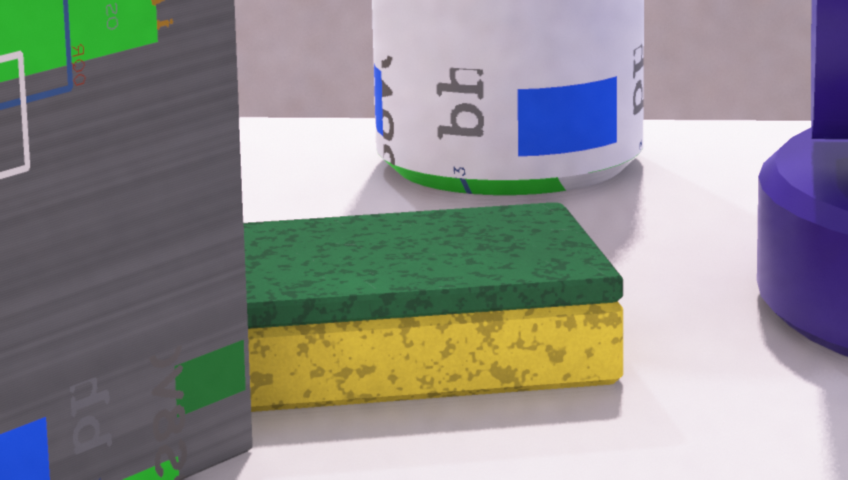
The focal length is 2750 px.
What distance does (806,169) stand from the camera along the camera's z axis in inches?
26.16

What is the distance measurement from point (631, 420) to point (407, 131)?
19.9 cm

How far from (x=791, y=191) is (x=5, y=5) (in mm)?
218

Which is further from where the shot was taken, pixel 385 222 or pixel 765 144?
pixel 765 144

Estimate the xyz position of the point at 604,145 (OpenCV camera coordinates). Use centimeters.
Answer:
(5.1, -2.7, 77.8)

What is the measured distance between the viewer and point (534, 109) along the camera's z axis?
2.510ft

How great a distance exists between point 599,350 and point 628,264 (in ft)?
0.32

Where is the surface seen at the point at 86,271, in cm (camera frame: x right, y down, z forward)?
(-6.6, 0.6, 53.8)

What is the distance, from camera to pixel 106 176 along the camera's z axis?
538 millimetres

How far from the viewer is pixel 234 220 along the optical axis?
0.57m

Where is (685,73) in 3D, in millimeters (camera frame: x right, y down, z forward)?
(116, -74, 1216)

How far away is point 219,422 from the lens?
577 mm

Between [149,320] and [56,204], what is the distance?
38mm

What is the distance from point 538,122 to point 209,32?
22.5 cm

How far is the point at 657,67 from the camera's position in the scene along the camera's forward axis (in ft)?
3.99

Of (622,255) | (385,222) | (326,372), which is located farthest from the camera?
(622,255)

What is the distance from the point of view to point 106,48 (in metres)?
0.53

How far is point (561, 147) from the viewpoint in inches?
30.32

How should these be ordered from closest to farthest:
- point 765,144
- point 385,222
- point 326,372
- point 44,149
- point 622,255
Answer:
1. point 44,149
2. point 326,372
3. point 385,222
4. point 622,255
5. point 765,144

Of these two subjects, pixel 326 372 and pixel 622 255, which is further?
pixel 622 255

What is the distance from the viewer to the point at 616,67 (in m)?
0.78

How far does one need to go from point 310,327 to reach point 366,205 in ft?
0.55
